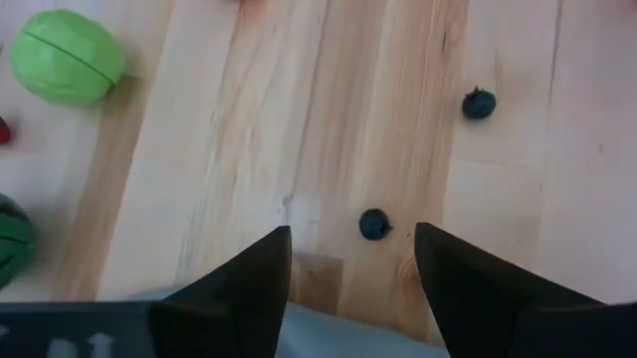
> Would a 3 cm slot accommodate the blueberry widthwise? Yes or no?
yes
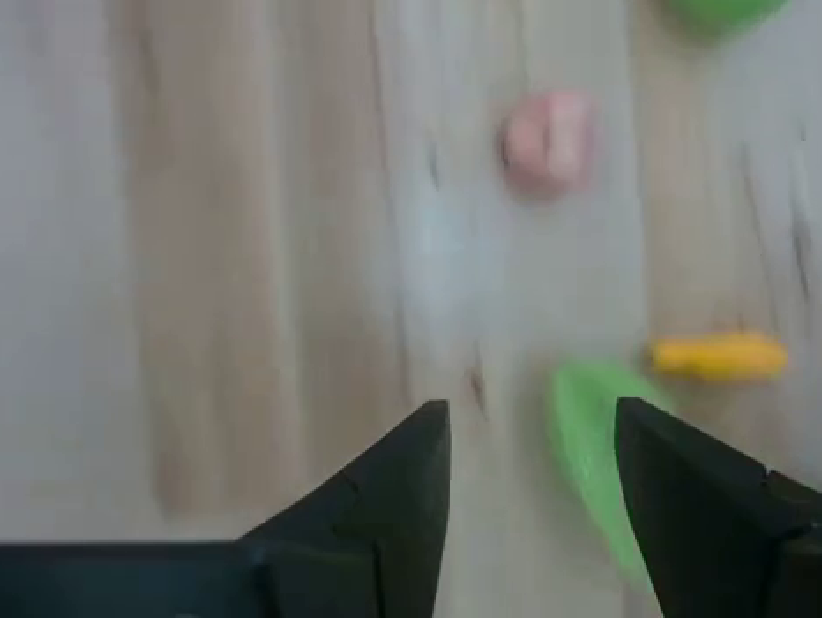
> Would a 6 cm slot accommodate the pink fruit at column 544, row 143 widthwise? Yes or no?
yes
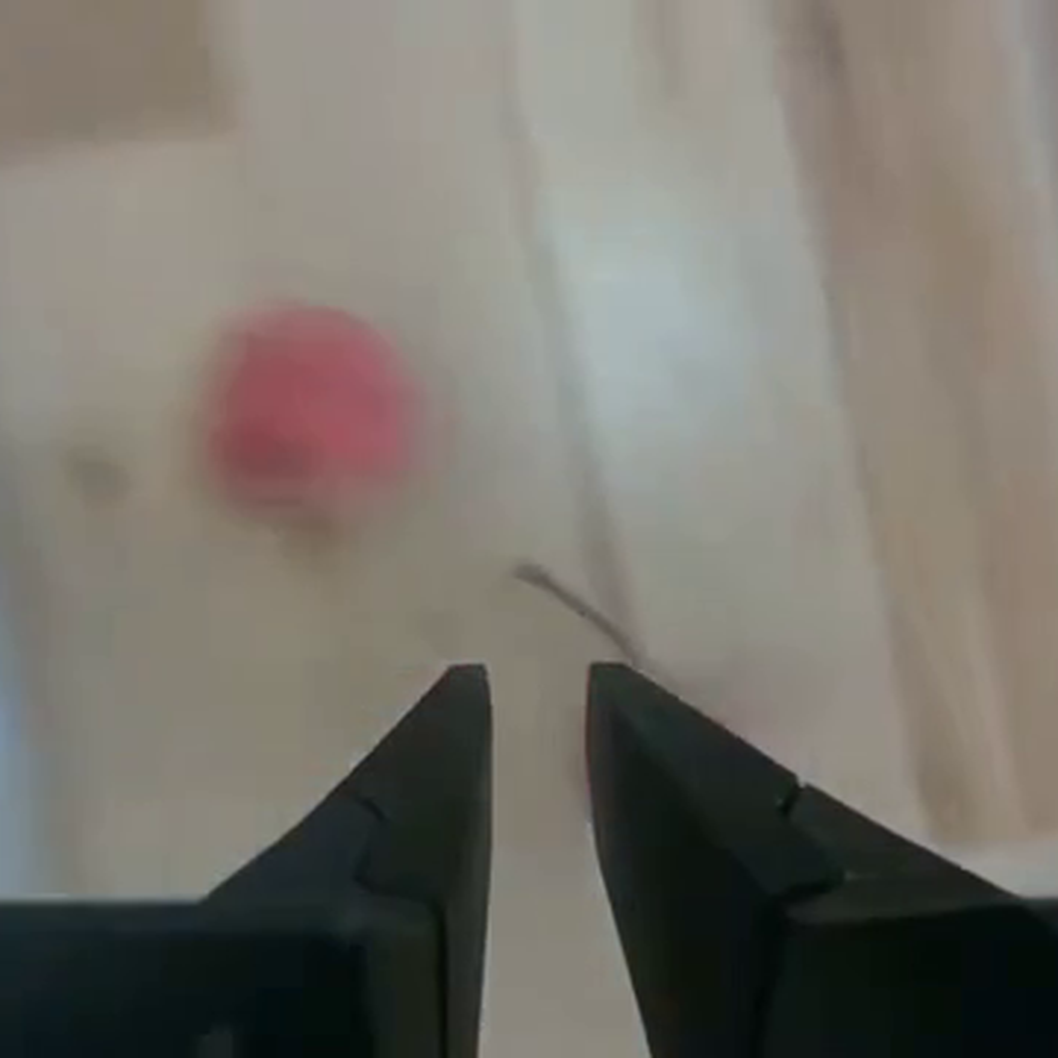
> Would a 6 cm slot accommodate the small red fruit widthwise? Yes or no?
yes
